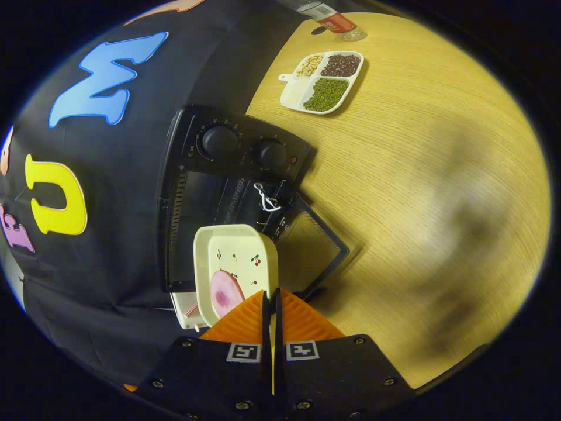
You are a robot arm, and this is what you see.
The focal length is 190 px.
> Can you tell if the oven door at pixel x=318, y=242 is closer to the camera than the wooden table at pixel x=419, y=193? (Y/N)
N.
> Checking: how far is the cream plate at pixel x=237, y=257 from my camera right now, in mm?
About 176 mm.
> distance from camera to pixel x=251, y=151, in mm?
About 196 mm.
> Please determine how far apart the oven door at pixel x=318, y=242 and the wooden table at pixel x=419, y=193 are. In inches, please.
About 4.7 in.
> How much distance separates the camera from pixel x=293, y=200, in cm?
About 22.7 cm.
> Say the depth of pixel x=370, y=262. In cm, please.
About 17.8 cm.
